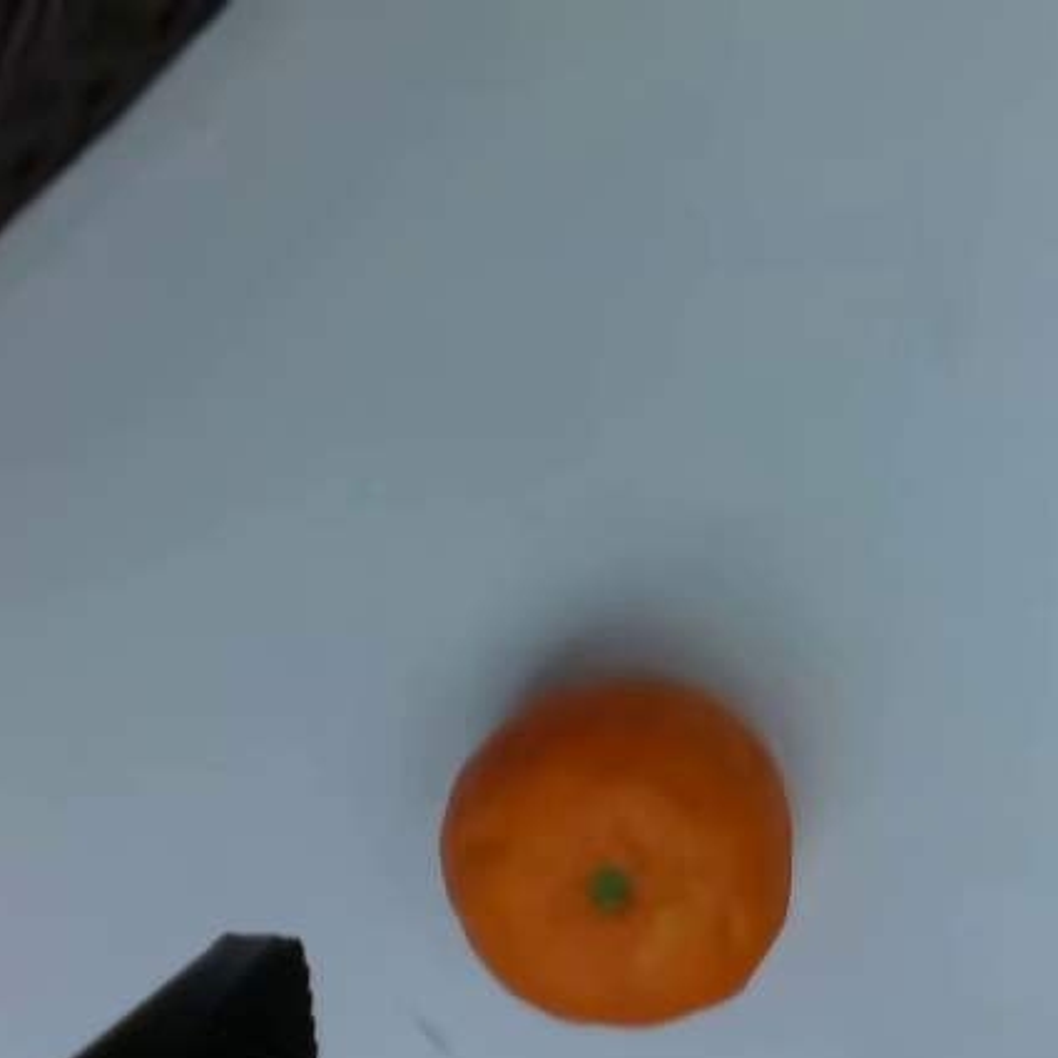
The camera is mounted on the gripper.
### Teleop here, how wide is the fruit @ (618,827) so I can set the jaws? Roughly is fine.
0.07 meters

